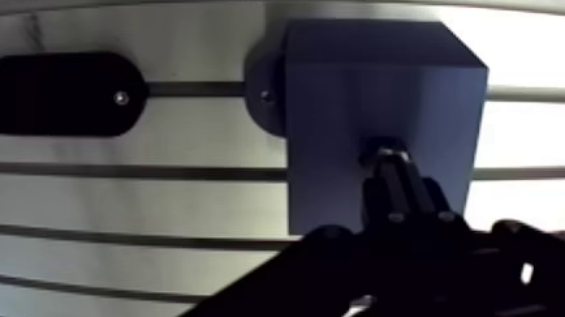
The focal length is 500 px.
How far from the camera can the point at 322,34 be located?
0.673 ft

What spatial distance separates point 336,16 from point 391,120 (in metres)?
0.075

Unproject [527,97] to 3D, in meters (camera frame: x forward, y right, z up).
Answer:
(0.253, 0.136, 0.033)

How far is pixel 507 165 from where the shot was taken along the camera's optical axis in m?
0.267

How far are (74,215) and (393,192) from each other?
22.0 centimetres

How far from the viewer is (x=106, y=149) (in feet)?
0.890

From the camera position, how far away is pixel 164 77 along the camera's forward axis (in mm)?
249

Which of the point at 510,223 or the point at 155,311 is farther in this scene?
the point at 155,311

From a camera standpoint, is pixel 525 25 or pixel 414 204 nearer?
pixel 414 204

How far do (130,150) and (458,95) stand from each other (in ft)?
0.588

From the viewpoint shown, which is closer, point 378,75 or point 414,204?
point 414,204

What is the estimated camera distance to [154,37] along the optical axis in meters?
0.239

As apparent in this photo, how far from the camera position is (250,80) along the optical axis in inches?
9.42

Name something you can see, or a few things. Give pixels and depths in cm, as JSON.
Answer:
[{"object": "blue block", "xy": [340, 93], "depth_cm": 17.5}, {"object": "bolt", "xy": [388, 154], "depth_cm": 17.8}]

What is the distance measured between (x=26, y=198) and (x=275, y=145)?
0.167m

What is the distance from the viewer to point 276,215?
0.289 metres

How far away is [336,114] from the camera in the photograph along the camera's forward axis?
0.586ft

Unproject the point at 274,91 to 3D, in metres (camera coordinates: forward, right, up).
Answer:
(0.241, -0.004, 0.032)
